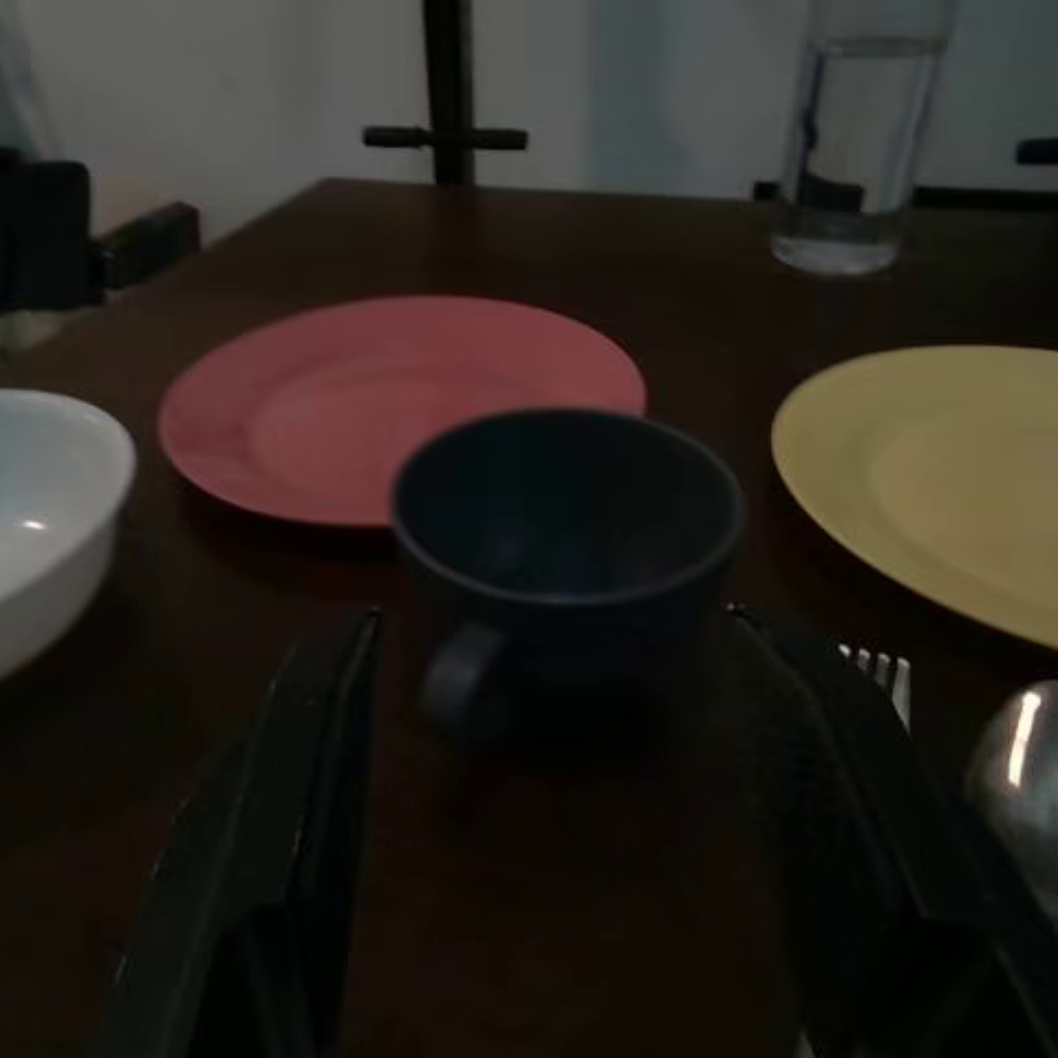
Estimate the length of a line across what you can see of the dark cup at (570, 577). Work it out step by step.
True size ≈ 7.5 cm
Opposite edges: (413, 577), (719, 577)
Size in pixels = 719 - 413 = 306 px
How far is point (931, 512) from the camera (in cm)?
32.8
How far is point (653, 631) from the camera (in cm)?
22.1
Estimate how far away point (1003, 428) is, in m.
0.369
